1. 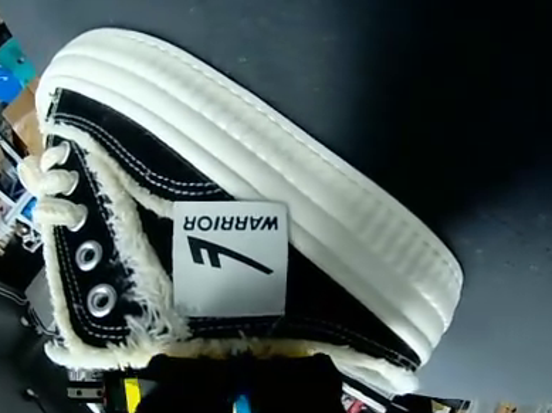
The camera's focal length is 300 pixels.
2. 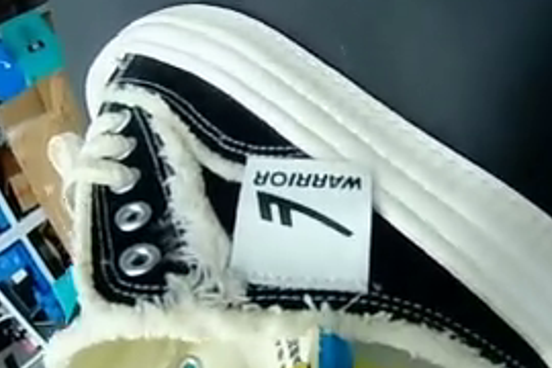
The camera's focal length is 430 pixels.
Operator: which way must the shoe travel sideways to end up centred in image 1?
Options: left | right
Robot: right
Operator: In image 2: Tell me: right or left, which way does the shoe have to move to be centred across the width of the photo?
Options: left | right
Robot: left
